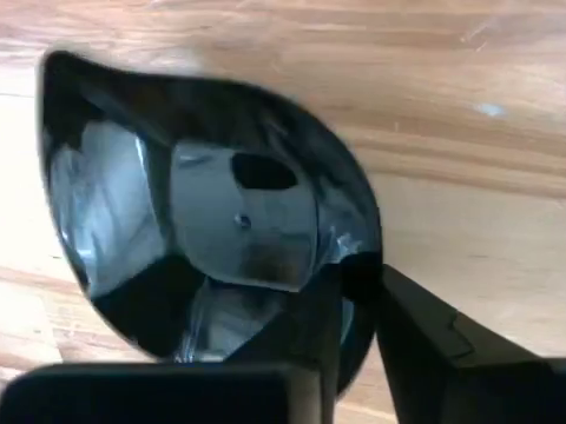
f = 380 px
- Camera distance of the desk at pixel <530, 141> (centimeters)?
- around 8.9 cm
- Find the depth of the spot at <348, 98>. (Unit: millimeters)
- around 101 mm
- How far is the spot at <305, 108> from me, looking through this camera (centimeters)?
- around 10.5 cm
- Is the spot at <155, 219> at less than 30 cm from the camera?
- yes
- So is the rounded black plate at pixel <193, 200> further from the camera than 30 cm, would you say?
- no
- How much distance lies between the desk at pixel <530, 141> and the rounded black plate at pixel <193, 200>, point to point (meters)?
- around 0.095 m
